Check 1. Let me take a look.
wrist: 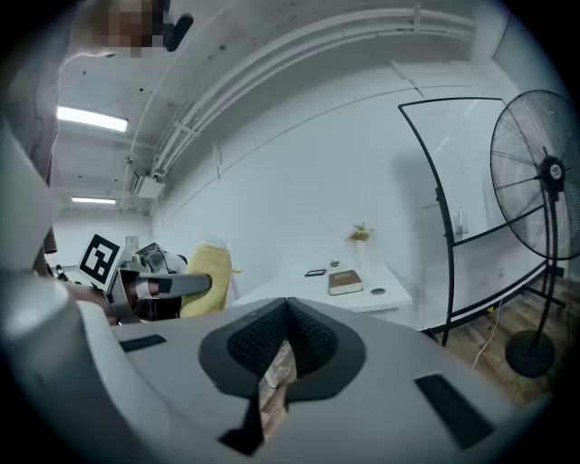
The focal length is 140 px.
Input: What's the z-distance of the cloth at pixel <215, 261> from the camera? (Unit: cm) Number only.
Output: 20.4
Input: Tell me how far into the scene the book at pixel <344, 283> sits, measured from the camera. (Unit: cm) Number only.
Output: 61.9
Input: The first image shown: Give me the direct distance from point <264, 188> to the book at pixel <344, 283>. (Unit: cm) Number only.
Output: 116.8
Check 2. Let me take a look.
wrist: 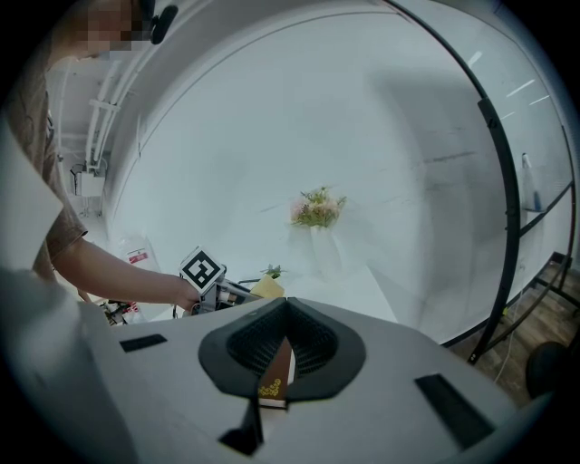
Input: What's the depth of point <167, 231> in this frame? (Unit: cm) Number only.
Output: 83.3
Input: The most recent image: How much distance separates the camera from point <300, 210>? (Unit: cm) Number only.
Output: 39.5
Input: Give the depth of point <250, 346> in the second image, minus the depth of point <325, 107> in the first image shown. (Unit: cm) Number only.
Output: -101.5
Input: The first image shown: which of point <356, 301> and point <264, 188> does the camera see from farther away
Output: point <264, 188>
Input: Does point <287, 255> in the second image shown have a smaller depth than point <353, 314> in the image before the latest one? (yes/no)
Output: no
